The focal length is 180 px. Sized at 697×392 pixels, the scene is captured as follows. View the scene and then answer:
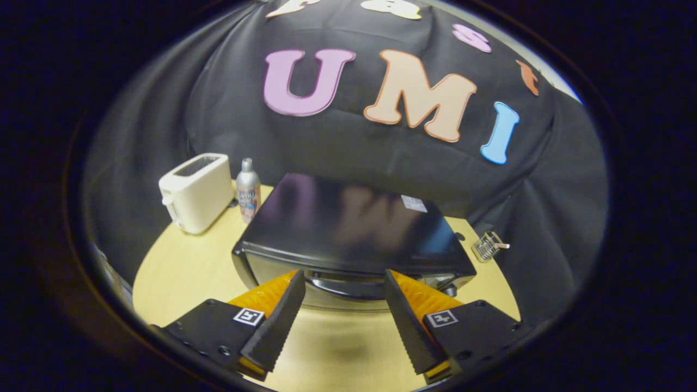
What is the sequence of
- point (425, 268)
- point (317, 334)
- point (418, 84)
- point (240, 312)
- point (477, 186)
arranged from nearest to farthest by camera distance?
point (240, 312)
point (425, 268)
point (317, 334)
point (418, 84)
point (477, 186)

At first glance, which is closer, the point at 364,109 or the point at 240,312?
the point at 240,312

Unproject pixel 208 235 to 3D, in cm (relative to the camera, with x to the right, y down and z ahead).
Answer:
(-38.9, 10.0, 35.7)

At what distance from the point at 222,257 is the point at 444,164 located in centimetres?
76.0

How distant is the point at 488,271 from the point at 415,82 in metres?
0.79

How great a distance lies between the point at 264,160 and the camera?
1.958 ft

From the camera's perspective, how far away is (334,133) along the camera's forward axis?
0.54 meters

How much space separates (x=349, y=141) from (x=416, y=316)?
1.864ft

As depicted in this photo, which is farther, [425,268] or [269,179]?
[269,179]

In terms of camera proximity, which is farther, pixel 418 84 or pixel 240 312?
pixel 418 84

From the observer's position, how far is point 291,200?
257 millimetres

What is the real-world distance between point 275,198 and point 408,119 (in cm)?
48.4

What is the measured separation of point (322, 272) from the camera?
0.568 feet

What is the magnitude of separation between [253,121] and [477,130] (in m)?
0.82

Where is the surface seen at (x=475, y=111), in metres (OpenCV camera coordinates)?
(0.445, -0.383, 0.446)

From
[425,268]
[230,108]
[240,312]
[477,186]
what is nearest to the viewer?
[240,312]

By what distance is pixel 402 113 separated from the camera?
0.48 meters

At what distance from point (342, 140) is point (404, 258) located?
47.6 centimetres

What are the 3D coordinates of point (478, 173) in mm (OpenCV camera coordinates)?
(516, -140, 591)

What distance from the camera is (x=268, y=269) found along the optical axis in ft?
0.57

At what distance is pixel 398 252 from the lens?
0.705 ft

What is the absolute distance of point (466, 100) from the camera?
42.6 cm

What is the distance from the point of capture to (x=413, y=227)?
26.7cm
